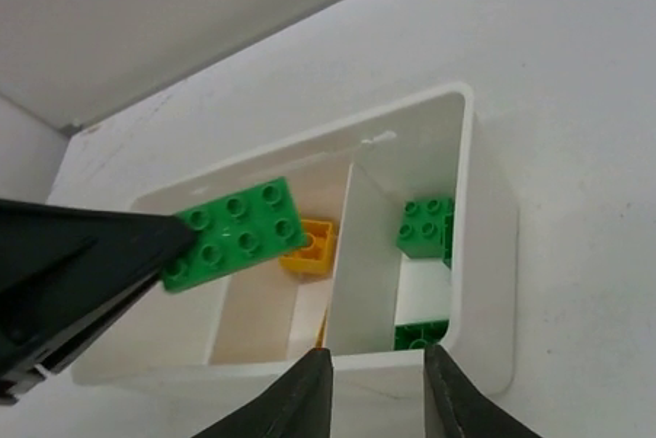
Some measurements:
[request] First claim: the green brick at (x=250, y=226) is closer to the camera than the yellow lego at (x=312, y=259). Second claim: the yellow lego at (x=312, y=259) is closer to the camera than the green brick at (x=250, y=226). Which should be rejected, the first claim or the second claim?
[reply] the second claim
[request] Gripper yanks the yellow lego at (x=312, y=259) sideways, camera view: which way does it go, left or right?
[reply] right
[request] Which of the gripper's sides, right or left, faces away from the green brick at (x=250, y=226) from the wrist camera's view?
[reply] right
